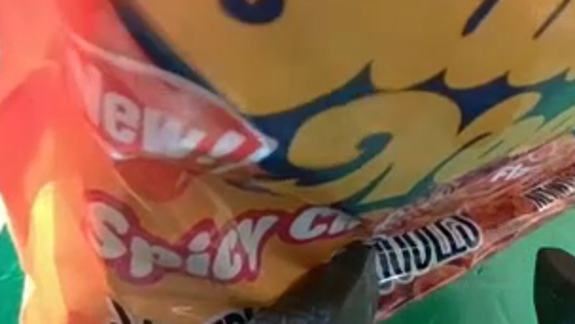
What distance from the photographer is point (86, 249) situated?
7.6cm

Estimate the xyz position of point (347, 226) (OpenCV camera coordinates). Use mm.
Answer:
(9, 9, 89)

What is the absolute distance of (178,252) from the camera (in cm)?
7.8

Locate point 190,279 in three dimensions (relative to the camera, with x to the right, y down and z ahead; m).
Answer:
(-0.012, 0.015, 0.081)

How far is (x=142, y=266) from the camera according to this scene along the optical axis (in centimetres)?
7.8

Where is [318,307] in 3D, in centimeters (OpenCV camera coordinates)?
(0.4, 1.9, 8.0)

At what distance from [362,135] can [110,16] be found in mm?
27

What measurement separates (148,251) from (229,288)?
0.013 metres

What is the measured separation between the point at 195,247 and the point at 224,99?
0.083 ft

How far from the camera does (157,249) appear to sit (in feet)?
0.253

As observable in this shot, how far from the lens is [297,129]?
2.47 inches

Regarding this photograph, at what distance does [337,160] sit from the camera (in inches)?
2.70

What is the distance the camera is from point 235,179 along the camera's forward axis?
70mm

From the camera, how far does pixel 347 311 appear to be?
0.082 m

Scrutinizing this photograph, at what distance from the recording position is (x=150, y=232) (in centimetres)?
7.6
